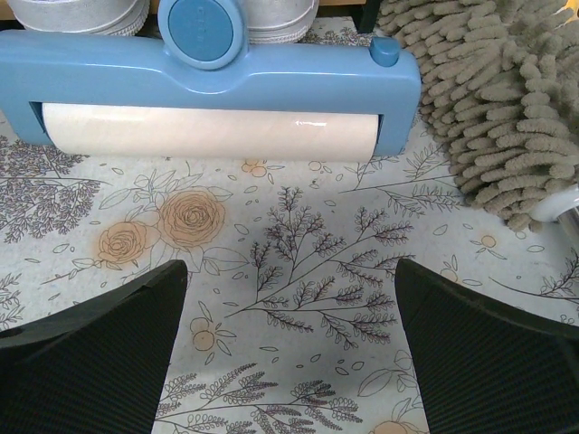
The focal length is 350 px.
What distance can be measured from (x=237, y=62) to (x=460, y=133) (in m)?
0.139

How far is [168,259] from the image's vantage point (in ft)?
0.625

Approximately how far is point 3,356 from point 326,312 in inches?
5.72

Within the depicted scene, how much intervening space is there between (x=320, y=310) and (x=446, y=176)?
0.121 metres

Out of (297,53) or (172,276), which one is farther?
(297,53)

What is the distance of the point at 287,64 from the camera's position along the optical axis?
0.173m

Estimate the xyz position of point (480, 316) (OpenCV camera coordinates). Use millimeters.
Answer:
(45, 22, 83)

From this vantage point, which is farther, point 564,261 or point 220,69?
point 564,261

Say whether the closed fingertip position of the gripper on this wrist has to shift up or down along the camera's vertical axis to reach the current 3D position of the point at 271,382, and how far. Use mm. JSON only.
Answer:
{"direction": "down", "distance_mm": 59}

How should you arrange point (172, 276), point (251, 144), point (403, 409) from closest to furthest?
1. point (172, 276)
2. point (403, 409)
3. point (251, 144)

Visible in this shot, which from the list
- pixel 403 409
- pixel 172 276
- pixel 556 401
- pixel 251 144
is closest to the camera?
pixel 556 401

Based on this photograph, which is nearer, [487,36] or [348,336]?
[348,336]

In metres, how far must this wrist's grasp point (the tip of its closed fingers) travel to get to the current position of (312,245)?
0.052

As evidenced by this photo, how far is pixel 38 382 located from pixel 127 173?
0.171 meters

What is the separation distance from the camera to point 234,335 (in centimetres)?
17.6

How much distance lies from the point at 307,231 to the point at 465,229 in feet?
0.314

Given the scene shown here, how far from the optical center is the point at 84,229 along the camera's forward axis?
0.639 feet

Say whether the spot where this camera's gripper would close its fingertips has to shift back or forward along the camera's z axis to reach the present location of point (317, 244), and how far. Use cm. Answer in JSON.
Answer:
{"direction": "forward", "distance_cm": 5.1}

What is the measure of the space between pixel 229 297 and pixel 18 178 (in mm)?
147

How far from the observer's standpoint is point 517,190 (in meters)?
0.188

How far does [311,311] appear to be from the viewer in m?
0.183

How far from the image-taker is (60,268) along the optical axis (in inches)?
7.21

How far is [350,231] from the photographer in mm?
205

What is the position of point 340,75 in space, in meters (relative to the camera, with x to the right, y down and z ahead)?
(0.025, -0.073, 0.174)

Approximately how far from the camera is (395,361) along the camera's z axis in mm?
174

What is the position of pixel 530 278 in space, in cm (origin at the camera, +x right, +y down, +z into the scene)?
(13.6, 3.2, 19.8)

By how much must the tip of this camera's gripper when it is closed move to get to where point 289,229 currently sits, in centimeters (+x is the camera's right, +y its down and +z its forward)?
(0.0, -1.4, 5.4)
